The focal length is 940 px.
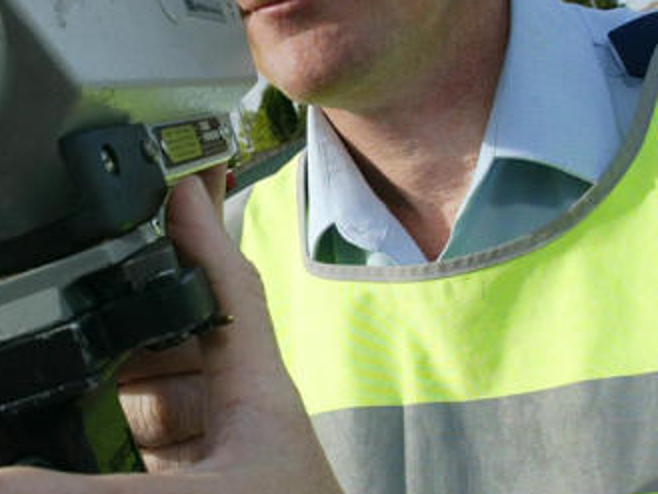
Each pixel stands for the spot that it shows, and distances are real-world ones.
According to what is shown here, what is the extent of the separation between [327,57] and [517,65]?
0.35 meters

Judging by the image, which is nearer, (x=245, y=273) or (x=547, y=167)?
(x=245, y=273)

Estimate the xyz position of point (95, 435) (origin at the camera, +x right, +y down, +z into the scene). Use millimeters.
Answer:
(-237, 188, 947)

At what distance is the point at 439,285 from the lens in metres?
1.52

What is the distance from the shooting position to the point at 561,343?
1430mm

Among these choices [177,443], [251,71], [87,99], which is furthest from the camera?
[251,71]

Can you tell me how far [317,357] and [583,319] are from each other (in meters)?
0.46

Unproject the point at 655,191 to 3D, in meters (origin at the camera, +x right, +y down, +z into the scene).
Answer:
(0.48, -0.09, 1.46)

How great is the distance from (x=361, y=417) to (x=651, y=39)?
0.82 m

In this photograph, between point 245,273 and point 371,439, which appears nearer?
point 245,273

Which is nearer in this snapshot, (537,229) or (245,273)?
(245,273)

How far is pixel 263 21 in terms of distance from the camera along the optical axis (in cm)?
147

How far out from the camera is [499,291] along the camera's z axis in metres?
1.48

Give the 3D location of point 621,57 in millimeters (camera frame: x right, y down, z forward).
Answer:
(506, -337, 1681)

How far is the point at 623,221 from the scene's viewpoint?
57.1 inches

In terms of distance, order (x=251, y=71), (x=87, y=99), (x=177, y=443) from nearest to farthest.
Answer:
(x=87, y=99) → (x=177, y=443) → (x=251, y=71)

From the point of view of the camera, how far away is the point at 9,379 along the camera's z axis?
881mm

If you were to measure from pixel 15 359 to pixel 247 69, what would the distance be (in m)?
0.65

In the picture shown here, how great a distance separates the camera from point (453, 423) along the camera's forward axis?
1491 mm

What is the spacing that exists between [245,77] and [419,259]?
1.67ft

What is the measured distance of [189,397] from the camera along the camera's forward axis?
1.13 m

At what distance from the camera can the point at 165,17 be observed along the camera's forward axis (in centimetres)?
115

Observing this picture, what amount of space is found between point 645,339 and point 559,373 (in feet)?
0.42
